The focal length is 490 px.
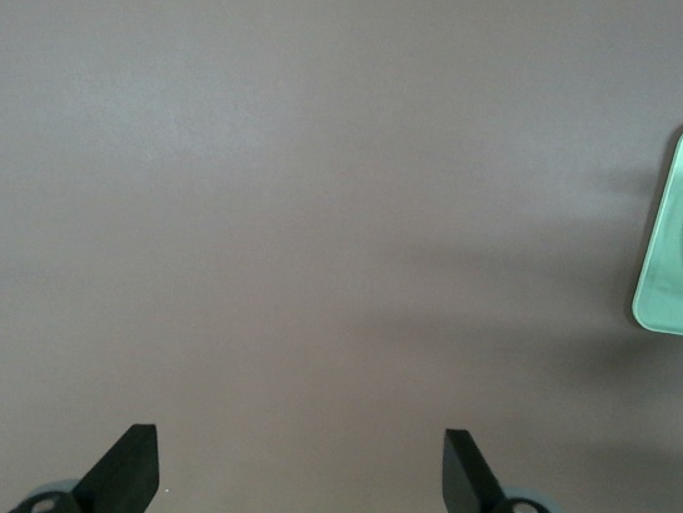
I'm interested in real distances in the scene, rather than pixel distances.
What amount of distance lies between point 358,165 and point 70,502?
0.521 meters

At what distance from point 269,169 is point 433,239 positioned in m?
0.219

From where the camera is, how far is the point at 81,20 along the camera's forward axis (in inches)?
21.86

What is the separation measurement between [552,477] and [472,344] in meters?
0.230

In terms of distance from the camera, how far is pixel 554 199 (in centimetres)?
60.6

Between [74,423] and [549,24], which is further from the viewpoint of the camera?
[74,423]

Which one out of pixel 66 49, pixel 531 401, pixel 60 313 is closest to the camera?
pixel 66 49

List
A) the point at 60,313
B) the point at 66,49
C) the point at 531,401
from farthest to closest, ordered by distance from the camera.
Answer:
1. the point at 531,401
2. the point at 60,313
3. the point at 66,49

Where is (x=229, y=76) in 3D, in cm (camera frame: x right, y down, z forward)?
(-13.1, -21.0, 57.1)

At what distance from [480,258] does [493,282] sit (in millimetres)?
36

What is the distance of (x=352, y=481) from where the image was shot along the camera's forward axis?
655mm

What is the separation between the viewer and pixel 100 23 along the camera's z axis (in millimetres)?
556

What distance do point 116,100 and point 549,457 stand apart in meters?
0.724

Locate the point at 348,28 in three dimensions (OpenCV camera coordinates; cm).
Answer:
(0.8, -26.3, 56.7)

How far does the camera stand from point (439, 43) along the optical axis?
22.55 inches

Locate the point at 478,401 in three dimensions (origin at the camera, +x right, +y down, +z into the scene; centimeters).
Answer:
(18.3, 19.3, 64.3)

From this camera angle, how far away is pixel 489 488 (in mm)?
115

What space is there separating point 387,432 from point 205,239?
1.142 ft

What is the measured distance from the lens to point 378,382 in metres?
0.634

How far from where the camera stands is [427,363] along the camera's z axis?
63.3cm

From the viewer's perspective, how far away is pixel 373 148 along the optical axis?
0.589 meters

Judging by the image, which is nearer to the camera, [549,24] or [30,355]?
[549,24]
